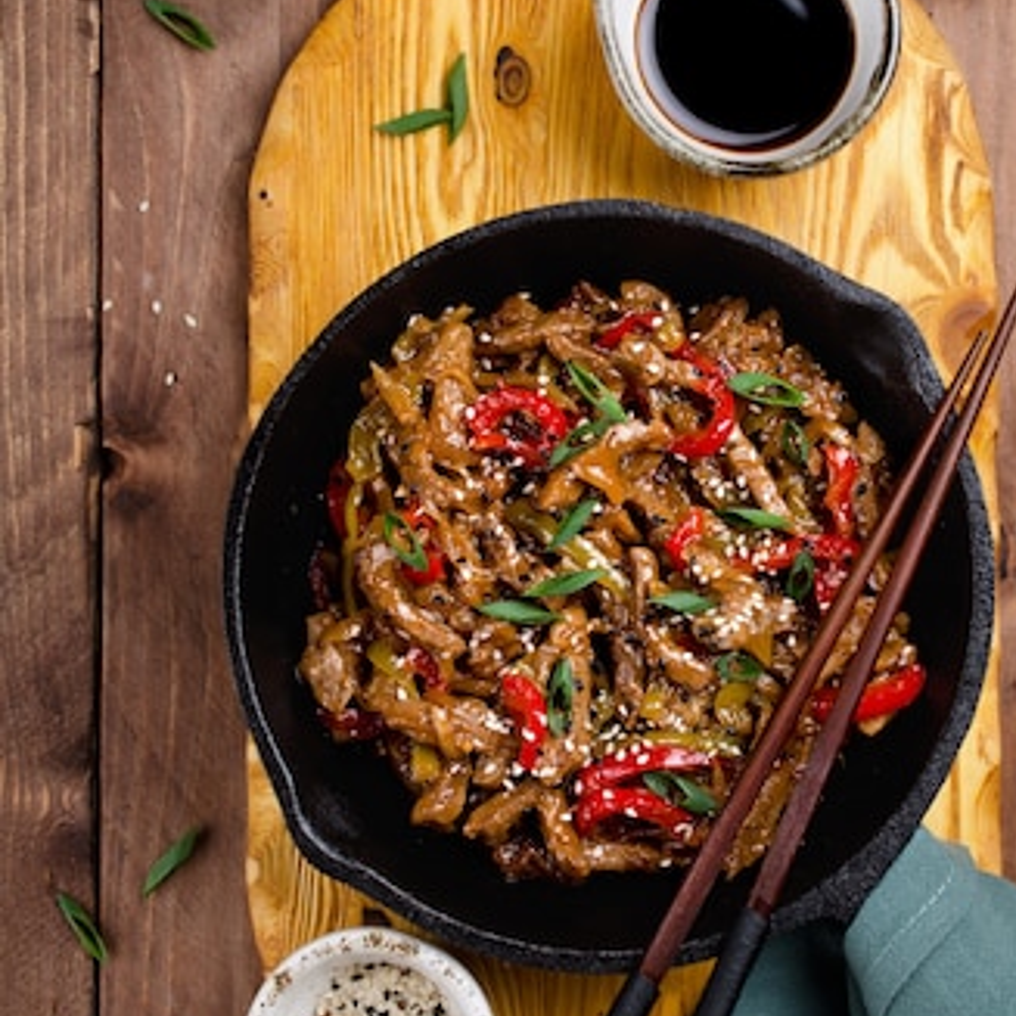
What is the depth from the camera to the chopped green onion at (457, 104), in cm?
69.0
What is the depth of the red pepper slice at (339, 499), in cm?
65.6
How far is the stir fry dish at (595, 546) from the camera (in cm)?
63.4
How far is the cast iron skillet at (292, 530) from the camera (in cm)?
63.8
